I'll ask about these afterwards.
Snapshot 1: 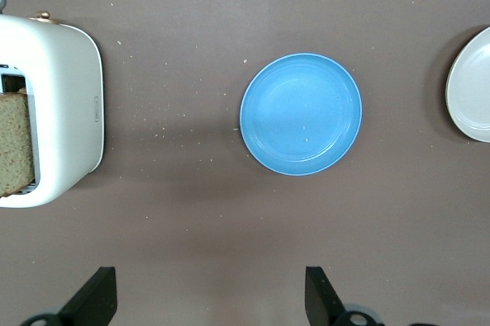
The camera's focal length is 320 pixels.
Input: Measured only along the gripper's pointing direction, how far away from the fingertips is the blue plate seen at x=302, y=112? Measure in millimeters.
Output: Close to 375 millimetres.
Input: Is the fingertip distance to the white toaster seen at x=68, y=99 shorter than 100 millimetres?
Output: Nope.
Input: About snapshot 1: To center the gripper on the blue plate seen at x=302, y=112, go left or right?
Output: Right, judging by the image.
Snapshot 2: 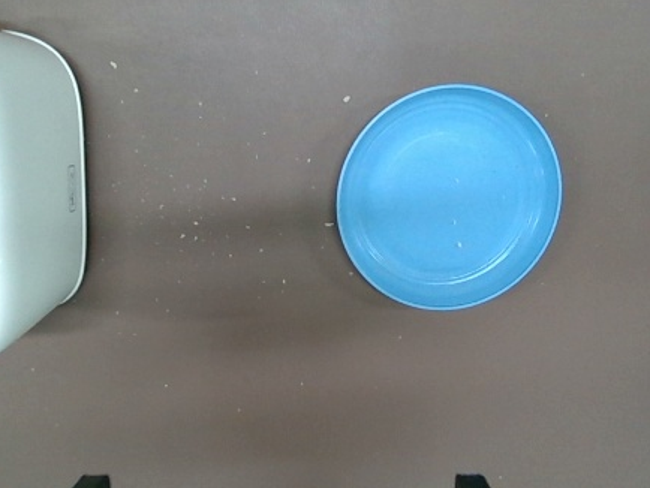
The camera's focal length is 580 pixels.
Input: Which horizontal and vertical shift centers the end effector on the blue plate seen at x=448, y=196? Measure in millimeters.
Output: About 123 millimetres right and 93 millimetres up.
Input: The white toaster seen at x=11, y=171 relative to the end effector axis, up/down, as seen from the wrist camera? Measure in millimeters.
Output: Looks like 104 millimetres up.
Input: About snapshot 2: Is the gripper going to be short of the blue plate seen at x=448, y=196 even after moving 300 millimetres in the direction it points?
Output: Yep.
